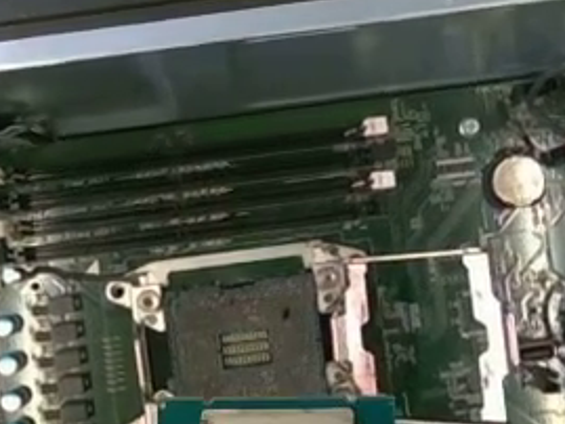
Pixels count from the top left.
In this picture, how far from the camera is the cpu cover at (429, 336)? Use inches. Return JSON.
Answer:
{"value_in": 13.0}
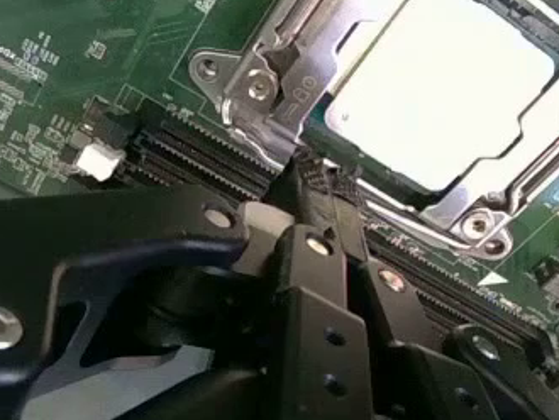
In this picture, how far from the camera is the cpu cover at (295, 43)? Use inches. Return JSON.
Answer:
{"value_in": 6.1}
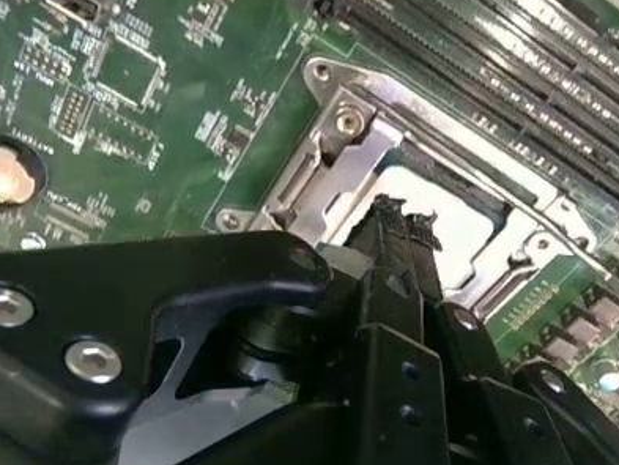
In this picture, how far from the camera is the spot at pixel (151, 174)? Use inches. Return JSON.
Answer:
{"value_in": 7.7}
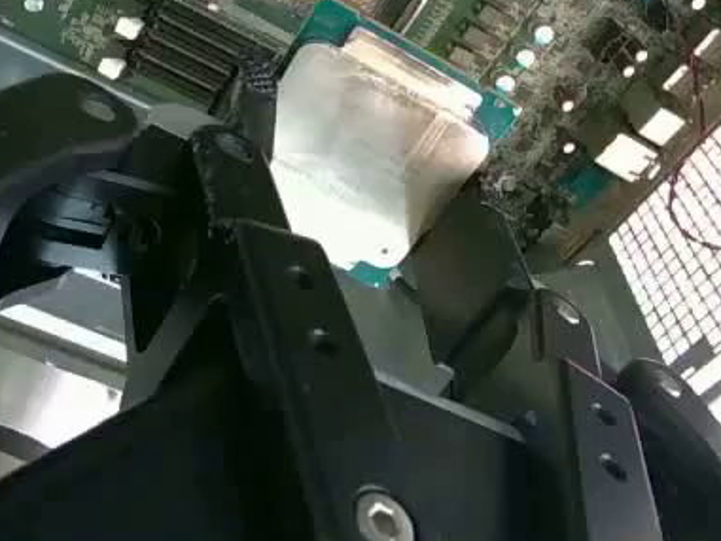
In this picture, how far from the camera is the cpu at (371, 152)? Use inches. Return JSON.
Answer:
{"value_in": 5.7}
